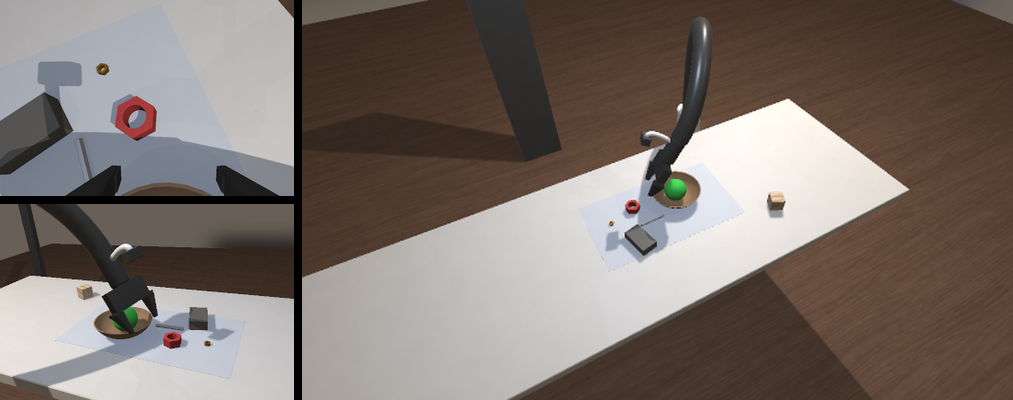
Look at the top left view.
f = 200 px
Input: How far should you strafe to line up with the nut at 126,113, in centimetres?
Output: 4.2 centimetres to the left.
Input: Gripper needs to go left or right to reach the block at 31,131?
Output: left
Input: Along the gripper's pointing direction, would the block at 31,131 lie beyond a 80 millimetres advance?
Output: No
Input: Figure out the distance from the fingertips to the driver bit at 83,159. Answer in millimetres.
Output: My estimate: 103 millimetres.
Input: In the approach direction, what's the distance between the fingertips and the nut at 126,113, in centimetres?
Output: 6.8 centimetres forward.
